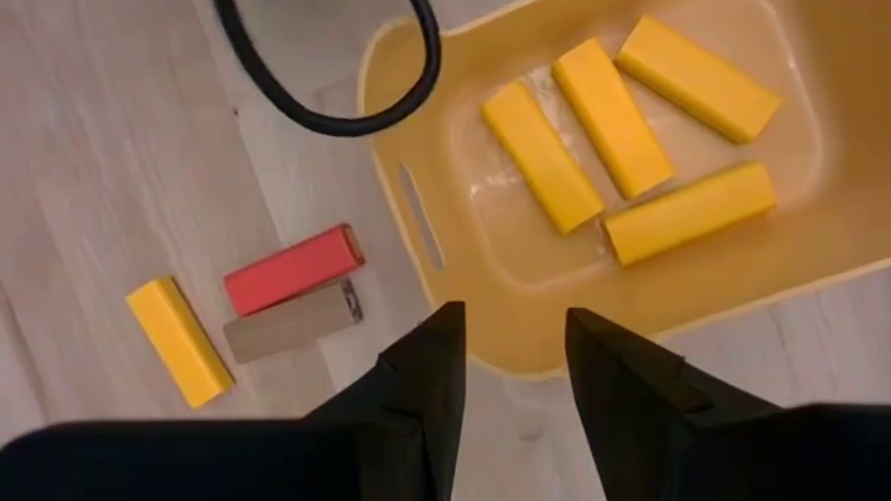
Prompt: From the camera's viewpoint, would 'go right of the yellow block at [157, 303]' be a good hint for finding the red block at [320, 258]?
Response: Yes.

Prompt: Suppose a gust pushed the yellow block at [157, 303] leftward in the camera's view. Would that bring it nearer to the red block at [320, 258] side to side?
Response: No.

